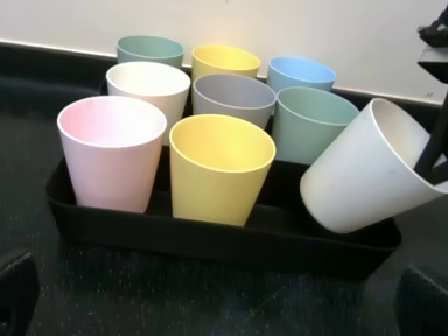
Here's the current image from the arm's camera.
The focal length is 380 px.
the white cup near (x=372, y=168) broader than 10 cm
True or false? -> false
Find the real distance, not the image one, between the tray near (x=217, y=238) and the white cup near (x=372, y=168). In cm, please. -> approximately 11.7 cm
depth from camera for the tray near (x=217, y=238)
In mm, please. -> approximately 277 mm
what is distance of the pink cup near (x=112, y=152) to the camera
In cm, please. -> approximately 25.7 cm
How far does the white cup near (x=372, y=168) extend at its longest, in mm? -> approximately 104 mm
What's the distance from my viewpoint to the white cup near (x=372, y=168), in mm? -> approximately 247 mm
